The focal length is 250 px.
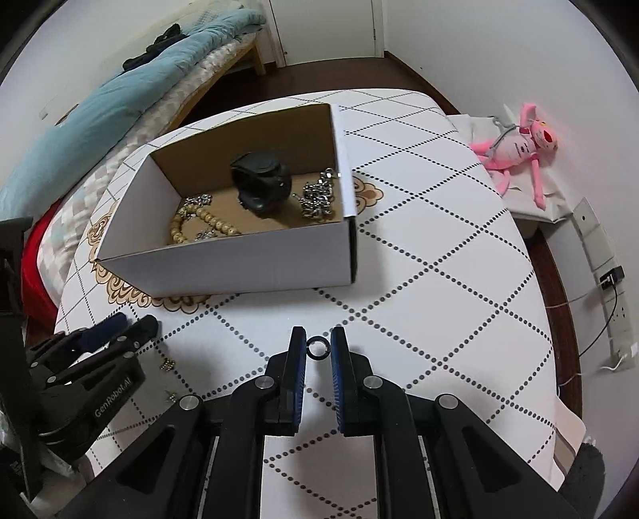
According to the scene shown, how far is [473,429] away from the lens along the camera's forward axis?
0.154 feet

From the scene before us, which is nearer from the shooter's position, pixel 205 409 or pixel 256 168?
pixel 205 409

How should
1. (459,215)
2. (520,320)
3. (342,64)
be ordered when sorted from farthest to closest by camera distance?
1. (342,64)
2. (459,215)
3. (520,320)

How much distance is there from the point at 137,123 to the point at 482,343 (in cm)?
76.0

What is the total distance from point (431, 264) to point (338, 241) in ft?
0.282

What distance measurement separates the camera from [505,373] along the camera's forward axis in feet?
0.392

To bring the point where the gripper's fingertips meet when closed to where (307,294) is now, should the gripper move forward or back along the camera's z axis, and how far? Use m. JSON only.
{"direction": "forward", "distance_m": 0.038}

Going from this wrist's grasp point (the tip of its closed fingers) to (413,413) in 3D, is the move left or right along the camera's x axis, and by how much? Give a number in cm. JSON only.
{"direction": "right", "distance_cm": 2.8}

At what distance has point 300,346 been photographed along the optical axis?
0.100 m

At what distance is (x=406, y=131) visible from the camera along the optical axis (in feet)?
0.774

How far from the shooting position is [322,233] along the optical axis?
11.0 centimetres

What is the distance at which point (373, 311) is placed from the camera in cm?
15.5

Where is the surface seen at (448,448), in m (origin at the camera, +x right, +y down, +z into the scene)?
(0.034, 0.046, 0.044)

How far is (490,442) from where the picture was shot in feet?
0.134

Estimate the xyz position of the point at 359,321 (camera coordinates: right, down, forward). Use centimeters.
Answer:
(2.6, 3.2, 15.4)

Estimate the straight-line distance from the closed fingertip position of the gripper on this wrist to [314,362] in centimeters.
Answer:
2.7

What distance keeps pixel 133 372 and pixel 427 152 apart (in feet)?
0.993

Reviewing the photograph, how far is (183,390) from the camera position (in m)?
0.146

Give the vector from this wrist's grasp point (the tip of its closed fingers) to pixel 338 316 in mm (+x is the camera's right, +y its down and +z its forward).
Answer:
(12, -7, 28)

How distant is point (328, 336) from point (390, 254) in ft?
0.238

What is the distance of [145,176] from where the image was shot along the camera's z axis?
0.172 metres

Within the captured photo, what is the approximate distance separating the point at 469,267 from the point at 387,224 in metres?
0.071

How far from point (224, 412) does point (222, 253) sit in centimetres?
8.1

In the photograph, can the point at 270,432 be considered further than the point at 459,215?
No

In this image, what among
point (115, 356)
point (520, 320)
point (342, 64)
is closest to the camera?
point (115, 356)

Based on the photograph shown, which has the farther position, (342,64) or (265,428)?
(342,64)

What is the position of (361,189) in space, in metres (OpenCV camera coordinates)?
(0.038, -0.071, 0.203)
